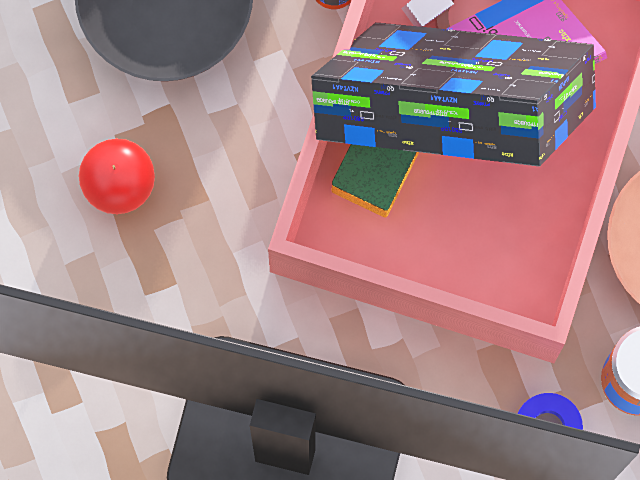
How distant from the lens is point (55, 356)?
2594 mm

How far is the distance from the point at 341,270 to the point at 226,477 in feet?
0.804

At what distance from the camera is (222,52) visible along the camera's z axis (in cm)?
283.2

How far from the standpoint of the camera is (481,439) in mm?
2425

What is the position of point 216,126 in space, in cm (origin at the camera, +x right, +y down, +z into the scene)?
(-10.5, -11.6, 285.7)

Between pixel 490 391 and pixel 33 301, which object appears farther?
pixel 490 391

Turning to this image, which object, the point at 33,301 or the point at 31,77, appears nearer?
the point at 33,301

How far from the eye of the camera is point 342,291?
9.190 ft

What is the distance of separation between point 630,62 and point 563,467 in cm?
56.4

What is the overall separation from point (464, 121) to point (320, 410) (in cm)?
32.7

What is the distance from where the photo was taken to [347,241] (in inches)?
111.46

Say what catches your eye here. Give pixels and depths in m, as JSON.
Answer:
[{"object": "box", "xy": [455, 93], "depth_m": 2.631}]

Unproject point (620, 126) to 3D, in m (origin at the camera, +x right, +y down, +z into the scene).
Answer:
(0.293, -0.111, 2.735)

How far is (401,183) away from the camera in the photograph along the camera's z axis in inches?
110.63

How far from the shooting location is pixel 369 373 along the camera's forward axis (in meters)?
2.797

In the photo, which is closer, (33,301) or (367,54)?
(33,301)

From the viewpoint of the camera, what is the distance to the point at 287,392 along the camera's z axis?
2443 mm

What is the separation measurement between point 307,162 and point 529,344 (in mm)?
282
